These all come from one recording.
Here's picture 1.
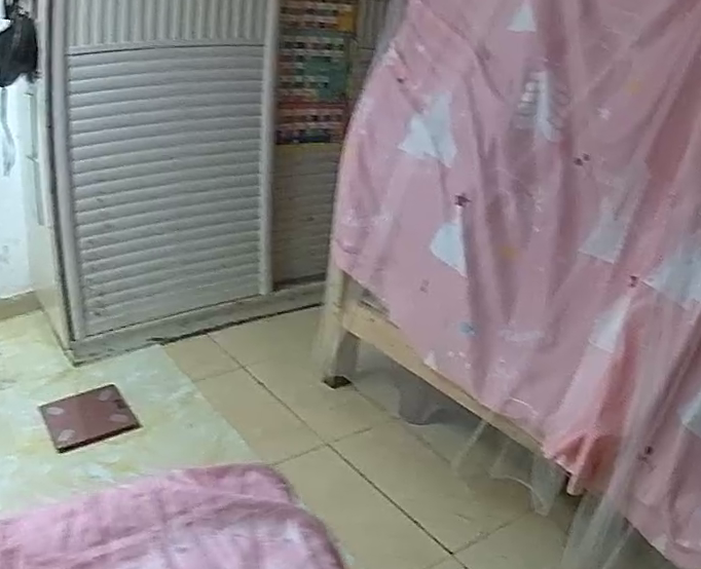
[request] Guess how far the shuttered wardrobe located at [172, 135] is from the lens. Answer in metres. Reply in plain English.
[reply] Around 1.99 m.
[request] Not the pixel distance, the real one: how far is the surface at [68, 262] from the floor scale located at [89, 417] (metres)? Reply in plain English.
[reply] Just about 0.52 m.
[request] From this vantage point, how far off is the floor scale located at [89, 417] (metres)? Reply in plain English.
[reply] Maybe 1.75 m.
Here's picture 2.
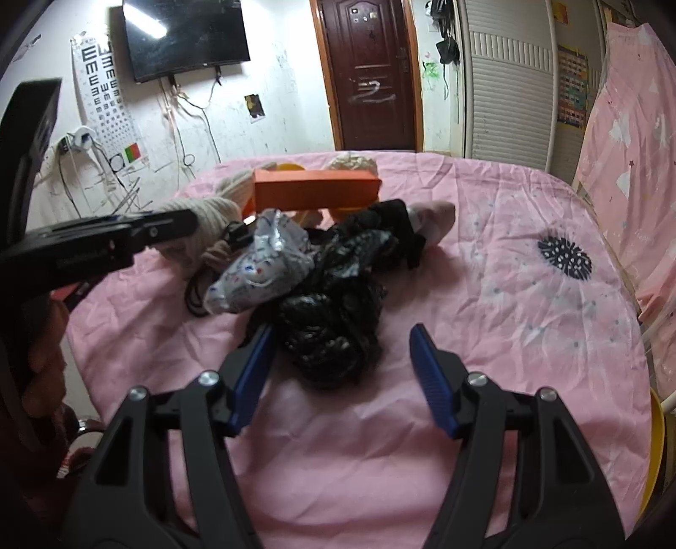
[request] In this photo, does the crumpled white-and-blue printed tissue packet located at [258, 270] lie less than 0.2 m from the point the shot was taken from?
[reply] yes
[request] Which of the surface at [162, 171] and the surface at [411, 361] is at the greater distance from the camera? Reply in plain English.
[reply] The more distant is the surface at [162, 171].
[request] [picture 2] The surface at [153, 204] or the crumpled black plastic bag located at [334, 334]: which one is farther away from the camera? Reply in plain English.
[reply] It would be the surface at [153, 204].
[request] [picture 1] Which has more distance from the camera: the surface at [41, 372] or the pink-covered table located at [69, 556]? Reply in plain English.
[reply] That's the surface at [41, 372].
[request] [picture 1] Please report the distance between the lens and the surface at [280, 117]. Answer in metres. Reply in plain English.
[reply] Maybe 2.25 m.
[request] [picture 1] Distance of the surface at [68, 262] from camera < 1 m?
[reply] no
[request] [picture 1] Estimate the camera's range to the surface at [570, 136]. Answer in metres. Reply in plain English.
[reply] Around 1.32 m.
